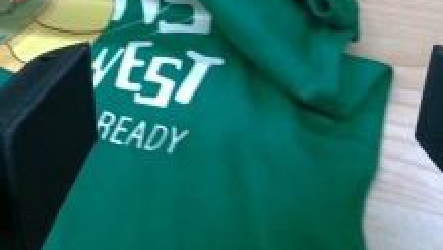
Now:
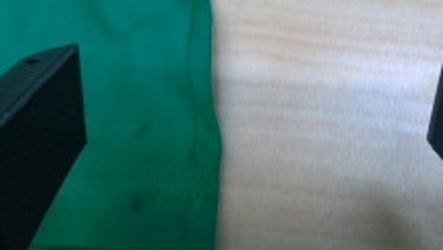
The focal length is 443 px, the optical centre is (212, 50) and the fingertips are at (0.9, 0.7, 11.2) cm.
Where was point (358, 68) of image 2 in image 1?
out of view
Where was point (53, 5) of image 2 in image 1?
[211, 224]
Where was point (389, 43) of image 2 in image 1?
out of view
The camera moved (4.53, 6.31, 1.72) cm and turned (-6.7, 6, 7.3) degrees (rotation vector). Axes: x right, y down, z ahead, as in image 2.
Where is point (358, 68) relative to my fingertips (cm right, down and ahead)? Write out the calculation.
In image 1: out of view, so can't triangulate
Depth ≈ 13.5 cm
Right of the camera = (x - centre x) · depth / focal length = (358 - 212) · 13.5 / 443 = 4.4 cm
Down from the camera = (y - centre y) · depth / focal length = (68 - 50) · 13.5 / 443 = 0.5 cm
From the fingertips = (right, down, depth) - fingertips = (4.4, 0.5, 13.5) - (0.9, 0.7, 11.2) = (3.5, -0.2, 2.3) cm
Is that point where the fingertips would close? no
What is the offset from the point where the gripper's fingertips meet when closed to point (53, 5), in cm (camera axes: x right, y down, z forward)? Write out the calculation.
In image 1: (211, 224)
Lens distortion: small
With the camera's turn undone = (211, 224) rotated by (6.7, -6, -7.3) degrees = (184, 169)
Parallax in y = 169 - 5 = 164 px
Pixels from centre = 169 - 50 = 119 px
Depth = (focal length · move down - pixels from centre · move ahead) / parallax = (443 · 6.31 - 119 · 1.72) / 164 = (2795.33 - 204.68) / 164 = 2590.65 / 164 = 15.8 cm
Right of the camera = (x - centre x) · depth / focal length = (53 - 212) · 15.8 / 443 = -5.7 cm
Down from the camera = (y - centre y) · depth / focal length = (5 - 50) · 15.8 / 443 = -1.6 cm
From the fingertips = (right, down, depth) - fingertips = (-5.7, -1.6, 15.8) - (0.9, 0.7, 11.2) = (-6.6, -2.3, 4.6) cm
Is that point where the fingertips would close? no
